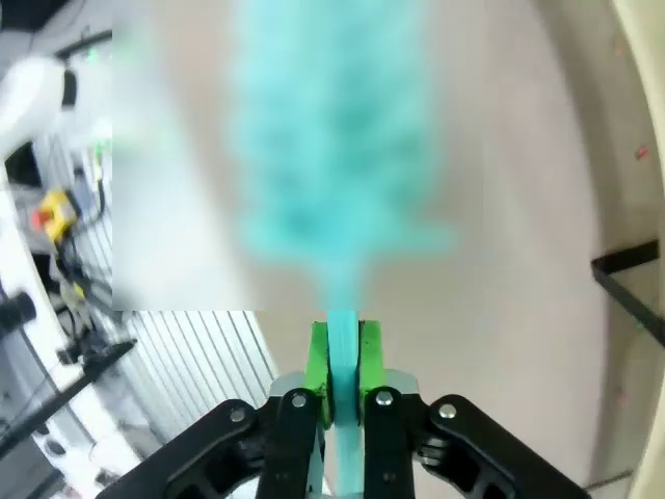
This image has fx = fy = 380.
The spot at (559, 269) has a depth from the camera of 34.9 centimetres.
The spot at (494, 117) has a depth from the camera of 32.3 centimetres.
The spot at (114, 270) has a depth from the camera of 64.7 centimetres.
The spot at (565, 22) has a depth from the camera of 27.1 centimetres.
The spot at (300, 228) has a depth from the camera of 10.5 centimetres.
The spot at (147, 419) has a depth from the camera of 77.8 centimetres.
